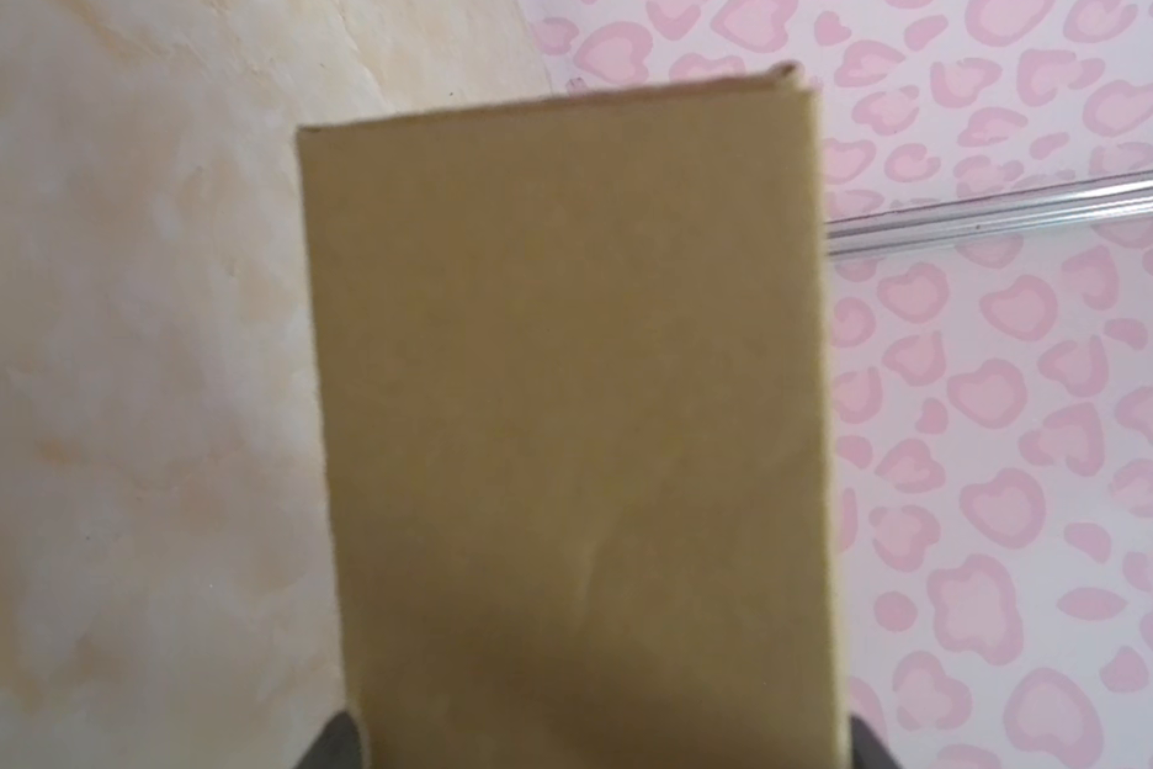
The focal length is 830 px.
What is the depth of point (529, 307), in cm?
8.0
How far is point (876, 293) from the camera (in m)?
0.94
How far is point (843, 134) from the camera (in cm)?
85.1
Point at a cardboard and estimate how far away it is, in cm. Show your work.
Pixel: (562, 255)
Endpoints: (339, 590), (829, 549)
Size in the image = sqrt((829 - 339)^2 + (590 - 549)^2) = 492 px
True size ≈ 5.0 cm
Distance = focal length * true size / size in the image = 830 * 5.0 / 492 = 8.4 cm
